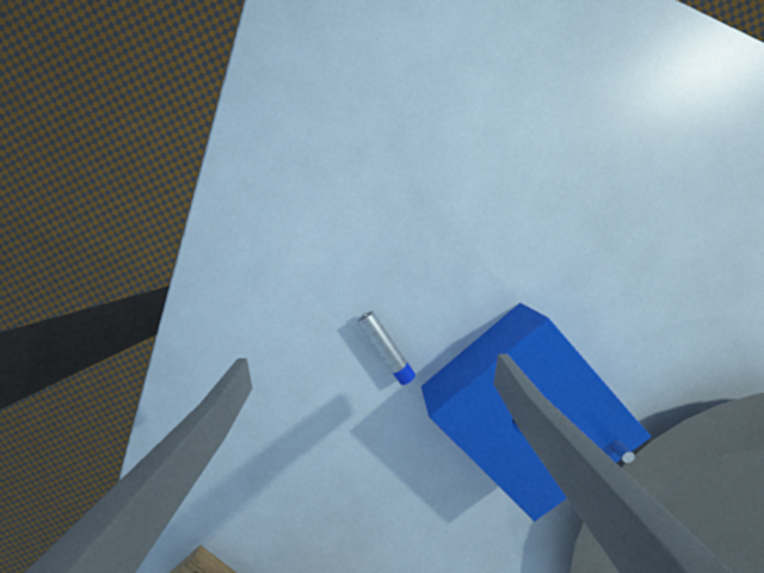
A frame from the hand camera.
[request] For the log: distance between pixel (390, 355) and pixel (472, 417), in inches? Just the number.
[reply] 2.0
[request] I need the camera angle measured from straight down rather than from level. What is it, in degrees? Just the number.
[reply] 11
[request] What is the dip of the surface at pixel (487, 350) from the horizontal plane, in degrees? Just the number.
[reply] 90
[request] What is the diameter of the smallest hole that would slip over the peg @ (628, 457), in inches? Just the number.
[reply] 0.2
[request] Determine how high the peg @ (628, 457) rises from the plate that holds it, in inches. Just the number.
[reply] 0.3
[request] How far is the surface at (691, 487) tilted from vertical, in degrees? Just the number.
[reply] 90
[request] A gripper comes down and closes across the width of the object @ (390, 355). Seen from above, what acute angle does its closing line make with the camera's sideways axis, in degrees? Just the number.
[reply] 31
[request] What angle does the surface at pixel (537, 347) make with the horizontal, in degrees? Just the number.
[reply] 0
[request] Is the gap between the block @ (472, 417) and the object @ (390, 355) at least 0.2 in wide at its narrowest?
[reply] Yes
